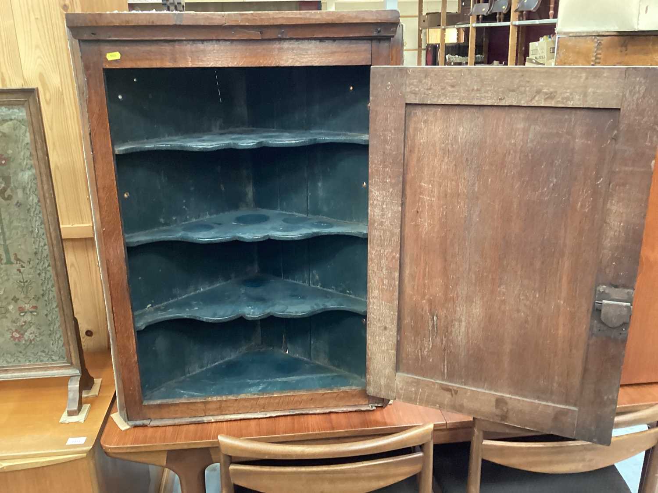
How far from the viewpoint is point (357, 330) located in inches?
64.2

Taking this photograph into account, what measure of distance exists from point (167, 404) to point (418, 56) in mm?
6712

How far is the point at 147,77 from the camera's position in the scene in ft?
4.82

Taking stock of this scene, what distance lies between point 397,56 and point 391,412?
947 mm

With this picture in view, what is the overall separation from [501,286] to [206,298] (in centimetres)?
90

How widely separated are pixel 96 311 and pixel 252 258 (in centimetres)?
57

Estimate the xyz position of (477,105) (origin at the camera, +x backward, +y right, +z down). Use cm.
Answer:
(-110, 30, -29)

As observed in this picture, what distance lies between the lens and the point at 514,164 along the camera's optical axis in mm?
1106

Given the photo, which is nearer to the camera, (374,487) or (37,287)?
(374,487)

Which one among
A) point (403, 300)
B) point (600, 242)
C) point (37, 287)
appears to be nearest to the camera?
point (600, 242)

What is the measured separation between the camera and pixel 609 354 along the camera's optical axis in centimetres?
113

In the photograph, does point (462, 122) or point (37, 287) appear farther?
point (37, 287)

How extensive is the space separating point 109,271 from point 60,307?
29cm

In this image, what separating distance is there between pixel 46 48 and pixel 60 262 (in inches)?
25.9

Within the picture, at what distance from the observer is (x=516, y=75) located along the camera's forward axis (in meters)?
1.05

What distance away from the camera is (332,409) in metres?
1.51

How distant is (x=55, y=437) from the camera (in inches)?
57.3

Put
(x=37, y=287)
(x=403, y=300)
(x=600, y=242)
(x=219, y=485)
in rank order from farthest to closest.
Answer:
(x=219, y=485) > (x=37, y=287) > (x=403, y=300) > (x=600, y=242)

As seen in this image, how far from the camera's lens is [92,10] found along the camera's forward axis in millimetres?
1652

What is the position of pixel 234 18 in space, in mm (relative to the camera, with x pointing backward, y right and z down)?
(-1198, -210, -509)

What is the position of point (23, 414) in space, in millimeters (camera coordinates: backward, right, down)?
(-1560, -884, 487)

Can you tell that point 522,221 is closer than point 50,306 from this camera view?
Yes

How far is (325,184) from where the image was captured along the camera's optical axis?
1636 mm
